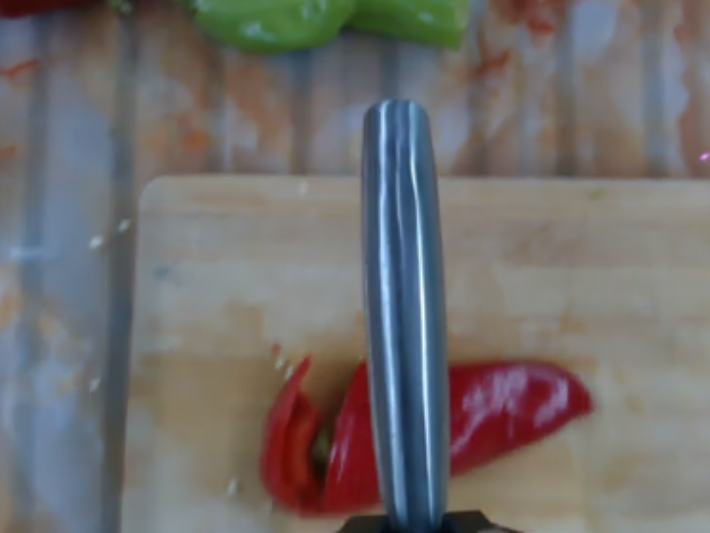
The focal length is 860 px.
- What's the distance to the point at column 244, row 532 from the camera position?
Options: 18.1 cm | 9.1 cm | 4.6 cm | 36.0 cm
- 36.0 cm
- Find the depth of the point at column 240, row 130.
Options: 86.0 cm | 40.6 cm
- 40.6 cm
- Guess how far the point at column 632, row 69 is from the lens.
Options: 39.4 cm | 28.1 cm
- 39.4 cm
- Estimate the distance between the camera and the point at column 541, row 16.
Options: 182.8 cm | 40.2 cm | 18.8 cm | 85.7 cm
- 40.2 cm
